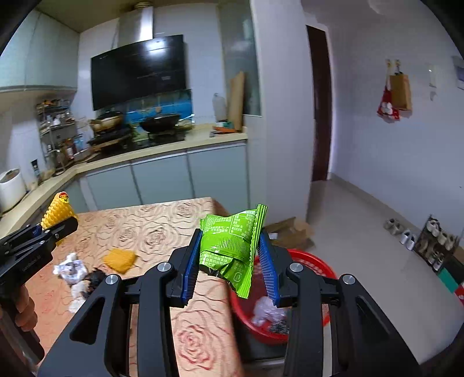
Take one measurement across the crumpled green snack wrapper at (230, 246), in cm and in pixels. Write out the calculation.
Real size ≈ 3.4 cm
Endpoints: (201, 240), (256, 252)
Apparent size = √((256 − 201)² + (252 − 240)²) = 56 px
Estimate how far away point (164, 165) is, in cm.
103.3
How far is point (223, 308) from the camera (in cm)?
25.1
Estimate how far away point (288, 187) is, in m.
1.007
